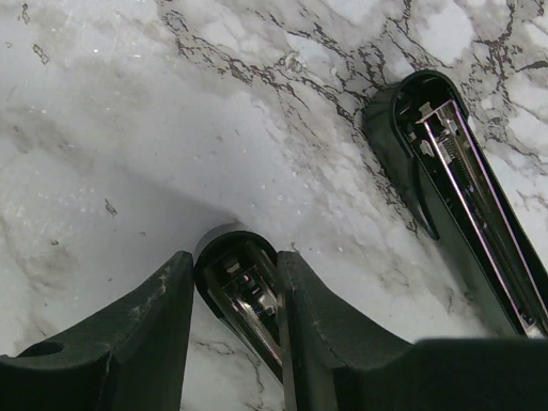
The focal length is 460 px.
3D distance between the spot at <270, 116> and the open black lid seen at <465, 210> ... 7.6 centimetres
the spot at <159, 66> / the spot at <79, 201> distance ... 5.3 centimetres
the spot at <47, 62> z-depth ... 14.4 centimetres
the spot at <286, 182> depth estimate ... 17.3 centimetres
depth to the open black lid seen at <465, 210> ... 16.2 centimetres
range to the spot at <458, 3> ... 17.5 centimetres
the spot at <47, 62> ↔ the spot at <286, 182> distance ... 9.0 centimetres
